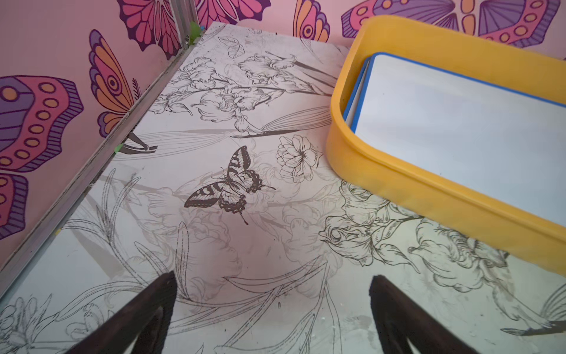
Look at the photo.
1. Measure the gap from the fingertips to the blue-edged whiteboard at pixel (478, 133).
The blue-edged whiteboard at pixel (478, 133) is 11.2 in away.
